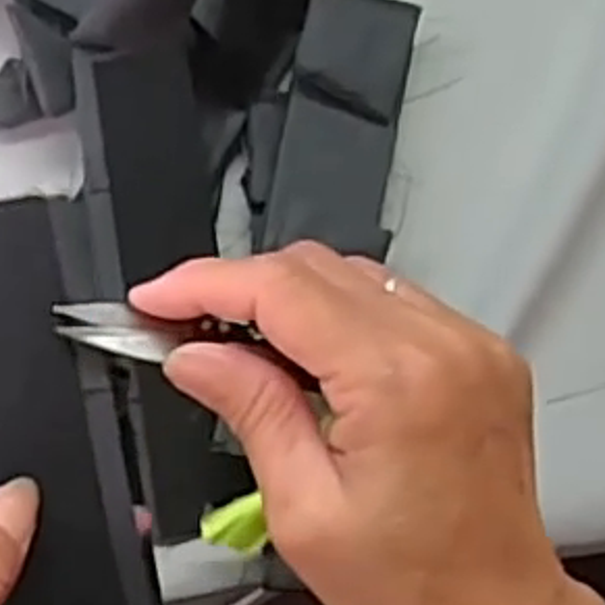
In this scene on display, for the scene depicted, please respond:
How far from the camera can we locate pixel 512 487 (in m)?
0.293

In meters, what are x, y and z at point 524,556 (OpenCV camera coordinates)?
(0.055, 0.063, 0.291)

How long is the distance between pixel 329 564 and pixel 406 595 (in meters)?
0.019

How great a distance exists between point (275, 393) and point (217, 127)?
0.199 m

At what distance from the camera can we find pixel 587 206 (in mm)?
483

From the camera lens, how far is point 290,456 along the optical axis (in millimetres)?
287

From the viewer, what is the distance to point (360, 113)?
469mm

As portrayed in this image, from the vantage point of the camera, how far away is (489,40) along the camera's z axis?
1.658 ft

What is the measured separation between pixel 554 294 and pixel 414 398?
222 mm

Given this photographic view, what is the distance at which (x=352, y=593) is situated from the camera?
0.279 metres

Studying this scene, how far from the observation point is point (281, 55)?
0.478m

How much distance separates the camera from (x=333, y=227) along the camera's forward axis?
1.465ft

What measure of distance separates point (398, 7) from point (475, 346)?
241 millimetres

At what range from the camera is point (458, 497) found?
273mm

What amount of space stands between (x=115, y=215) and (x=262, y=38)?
95 millimetres

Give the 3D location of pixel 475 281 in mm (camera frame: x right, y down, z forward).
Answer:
(69, -8, 472)

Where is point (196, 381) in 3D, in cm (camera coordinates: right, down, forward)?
(-2.7, 2.0, 29.3)

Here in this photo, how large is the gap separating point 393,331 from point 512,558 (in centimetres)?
6.4
